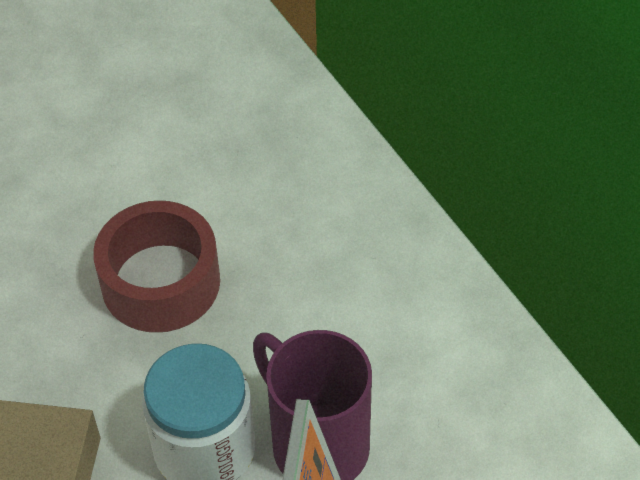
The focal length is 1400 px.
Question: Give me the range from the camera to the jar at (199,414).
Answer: I'd say 98.6 centimeters.

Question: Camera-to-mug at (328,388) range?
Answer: About 107.5 centimeters.

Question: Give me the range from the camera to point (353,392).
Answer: Its depth is about 106.0 centimeters.

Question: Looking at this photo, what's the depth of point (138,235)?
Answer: Point (138,235) sits about 117.4 centimeters away.

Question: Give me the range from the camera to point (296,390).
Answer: It's roughly 106.8 centimeters from the lens.

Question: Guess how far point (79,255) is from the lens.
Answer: Its depth is about 119.0 centimeters.

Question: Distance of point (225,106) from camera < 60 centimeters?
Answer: no

